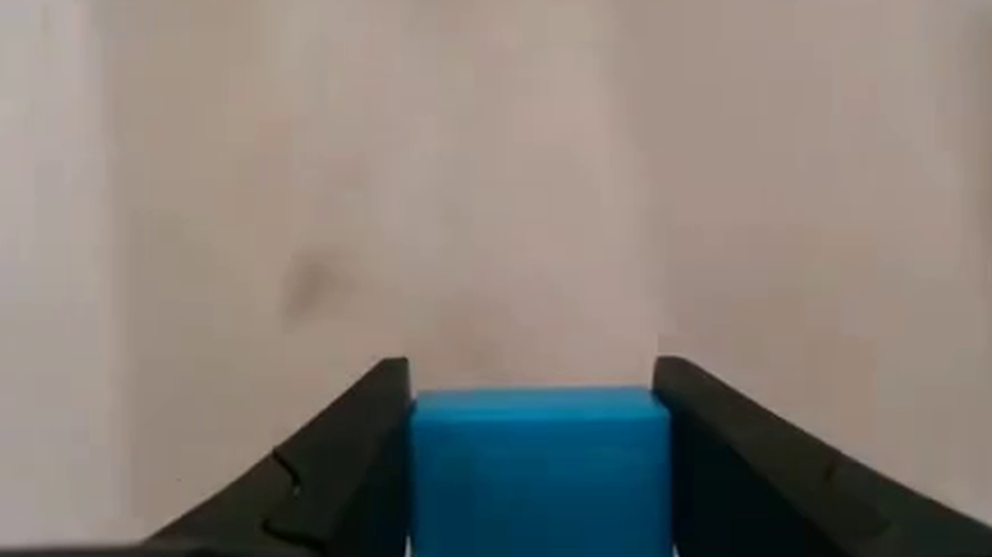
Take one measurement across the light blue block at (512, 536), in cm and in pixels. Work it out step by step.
Actual size ≈ 3.0 cm
Edge pixels: (413, 536), (670, 536)
Size in the image = 670 - 413 = 257 px
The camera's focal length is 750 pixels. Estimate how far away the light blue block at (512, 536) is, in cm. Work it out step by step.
Distance = focal length × actual size / size in the image = 750 × 3.0 / 257 = 8.8 cm
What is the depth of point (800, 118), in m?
0.190
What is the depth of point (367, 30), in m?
0.193
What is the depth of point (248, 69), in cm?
19.2
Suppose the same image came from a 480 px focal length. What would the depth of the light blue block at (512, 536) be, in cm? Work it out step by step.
Distance = focal length × actual size / size in the image = 480 × 3.0 / 257 = 5.6 cm
